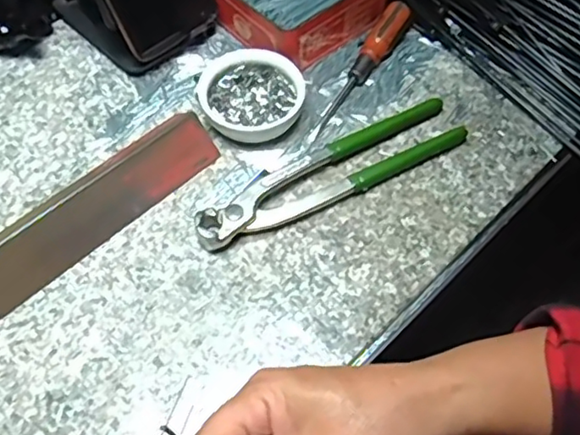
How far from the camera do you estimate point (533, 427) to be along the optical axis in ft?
0.974

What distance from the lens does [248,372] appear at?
1.182 ft

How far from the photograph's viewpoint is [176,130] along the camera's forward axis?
0.425 m

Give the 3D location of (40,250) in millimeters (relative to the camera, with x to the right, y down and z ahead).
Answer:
(-146, 19, 385)

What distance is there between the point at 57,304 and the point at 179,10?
23.7cm

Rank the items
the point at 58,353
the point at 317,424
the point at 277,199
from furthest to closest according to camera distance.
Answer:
the point at 277,199 → the point at 58,353 → the point at 317,424

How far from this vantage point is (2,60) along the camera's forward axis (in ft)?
1.582

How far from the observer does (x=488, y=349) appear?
0.314 metres

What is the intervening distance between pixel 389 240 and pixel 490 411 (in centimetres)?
14.0

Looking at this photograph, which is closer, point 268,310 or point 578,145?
point 268,310

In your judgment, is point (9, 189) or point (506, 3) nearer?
point (9, 189)

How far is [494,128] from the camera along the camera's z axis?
0.454 metres

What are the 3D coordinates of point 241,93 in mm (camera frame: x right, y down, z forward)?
(-34, -91, 455)

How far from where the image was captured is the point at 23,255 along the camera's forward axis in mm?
381

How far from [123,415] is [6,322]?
9.0 cm

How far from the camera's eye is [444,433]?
282 millimetres

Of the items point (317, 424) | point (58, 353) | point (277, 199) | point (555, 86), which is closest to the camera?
point (317, 424)

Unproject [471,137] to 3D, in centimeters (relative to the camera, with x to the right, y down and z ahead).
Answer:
(13.4, -5.9, 44.9)

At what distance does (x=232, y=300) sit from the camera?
38.2 centimetres

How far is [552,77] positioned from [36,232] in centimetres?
37.8

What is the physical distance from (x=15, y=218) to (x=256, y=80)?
18.5cm

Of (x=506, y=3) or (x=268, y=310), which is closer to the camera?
(x=268, y=310)

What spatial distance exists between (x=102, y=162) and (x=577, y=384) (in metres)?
0.313
